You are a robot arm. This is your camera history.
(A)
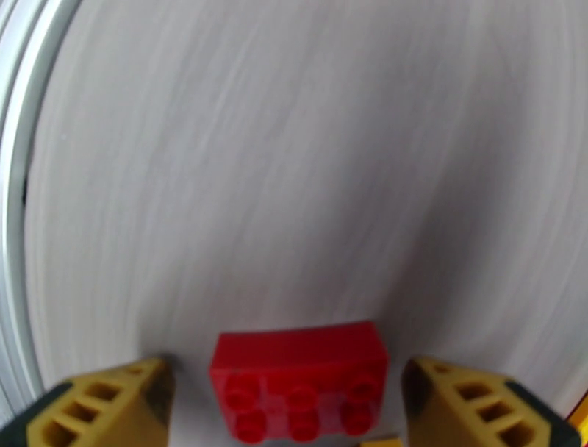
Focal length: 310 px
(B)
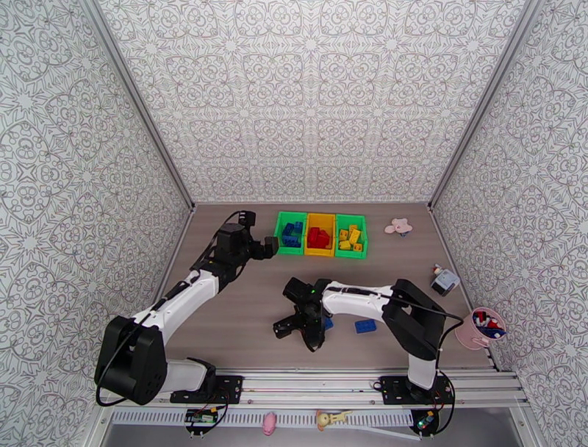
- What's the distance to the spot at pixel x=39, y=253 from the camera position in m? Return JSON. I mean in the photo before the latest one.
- {"estimate_m": 0.083}
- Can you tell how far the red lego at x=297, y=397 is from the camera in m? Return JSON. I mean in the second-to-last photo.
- {"estimate_m": 0.073}
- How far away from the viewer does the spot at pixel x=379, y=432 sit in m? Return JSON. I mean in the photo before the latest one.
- {"estimate_m": 0.107}
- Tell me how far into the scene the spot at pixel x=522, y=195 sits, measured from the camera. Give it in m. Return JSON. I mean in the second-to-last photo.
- {"estimate_m": 0.082}
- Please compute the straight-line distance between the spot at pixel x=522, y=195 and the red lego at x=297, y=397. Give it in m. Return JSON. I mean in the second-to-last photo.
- {"estimate_m": 0.098}
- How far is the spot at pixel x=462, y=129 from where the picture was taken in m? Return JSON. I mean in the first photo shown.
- {"estimate_m": 0.076}
